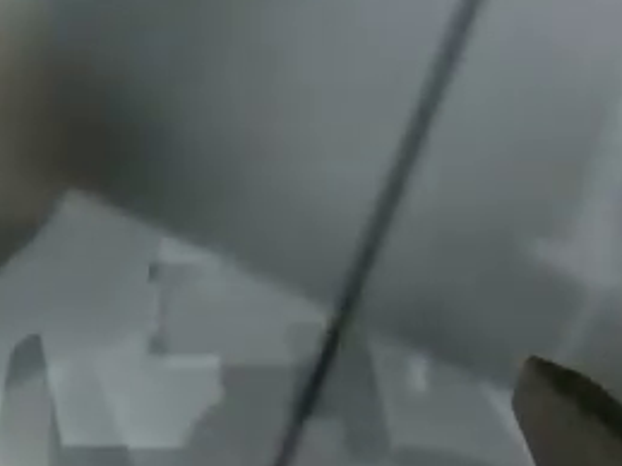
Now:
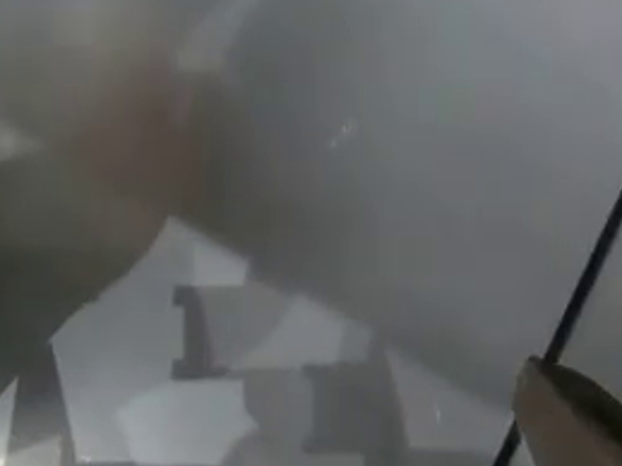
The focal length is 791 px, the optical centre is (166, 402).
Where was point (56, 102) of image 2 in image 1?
out of view
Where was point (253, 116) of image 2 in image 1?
[124, 80]
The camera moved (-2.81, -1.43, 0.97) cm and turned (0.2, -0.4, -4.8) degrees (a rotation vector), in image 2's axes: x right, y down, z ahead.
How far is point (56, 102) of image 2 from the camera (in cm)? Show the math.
In image 1: out of view, so can't triangulate
Depth ≈ 22.8 cm
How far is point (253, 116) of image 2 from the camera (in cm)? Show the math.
In image 1: (124, 80)
Lens distortion: small
Without the rotation = (124, 80) rotated by (-0.2, 0.4, 4.8) degrees = (157, 81)
Shift in x = 157 − 253 = -96 px
Pixels from centre = 157 − 166 = -9 px
Depth = (focal length × move right − pixels from centre × move ahead) / shift = (791 × (-2.81) − (-9) × 0.97) / (-96) = (-2222.71 − (-8.73)) / (-96) = -2213.98 / (-96) = 23.1 cm
